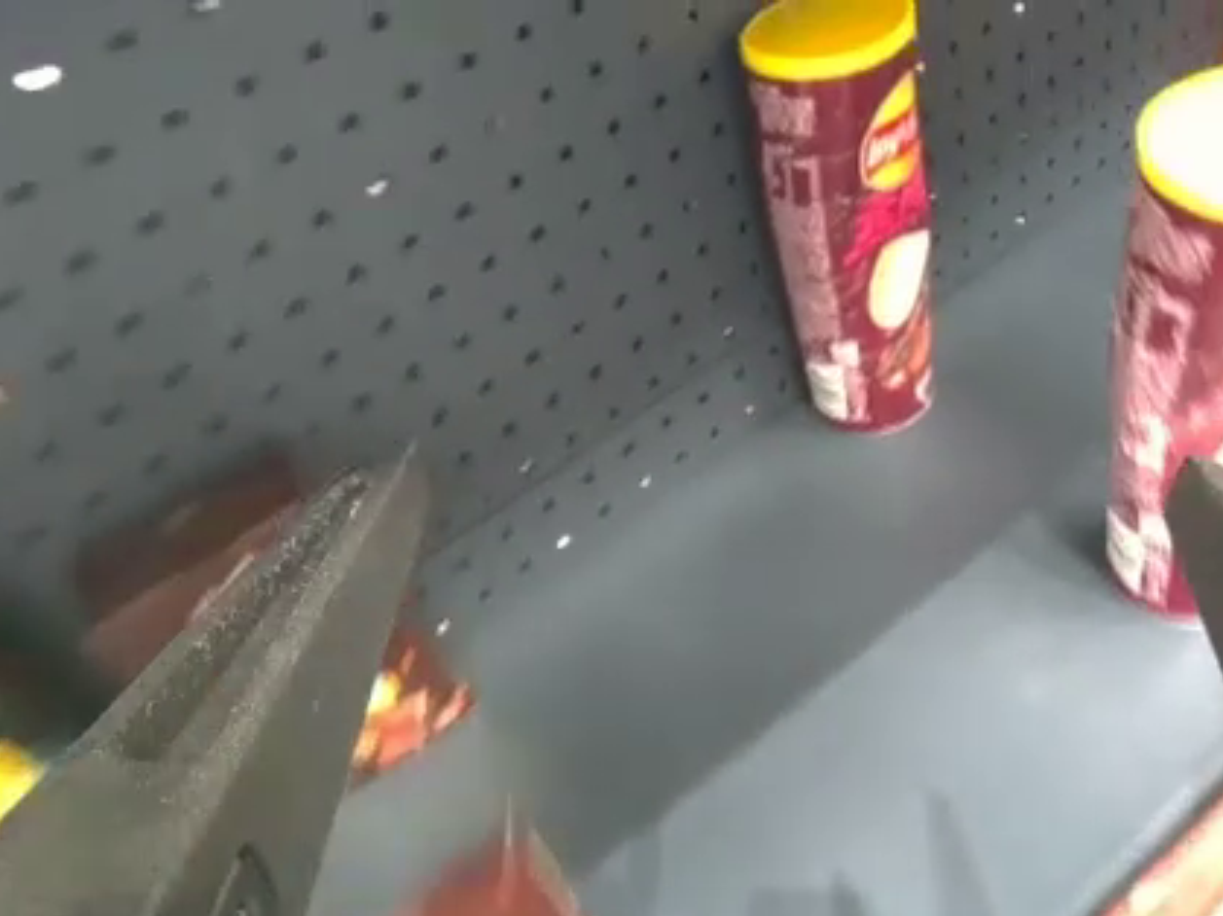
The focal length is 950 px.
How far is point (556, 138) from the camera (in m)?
0.38
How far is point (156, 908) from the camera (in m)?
0.06
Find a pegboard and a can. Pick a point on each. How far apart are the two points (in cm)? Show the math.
Pegboard: at (199, 231), depth ~ 32.6 cm
Can: at (827, 48), depth ~ 36.0 cm
Offset in the image plane ~ 23.5 cm
Depth offset = 36.0 - 32.6 = 3.4 cm
Straight-line distance = sqrt(offset in the image plane**2 + depth offset**2) = sqrt(23.5**2 + 3.4**2) = 23.7 cm
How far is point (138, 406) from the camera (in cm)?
34.3
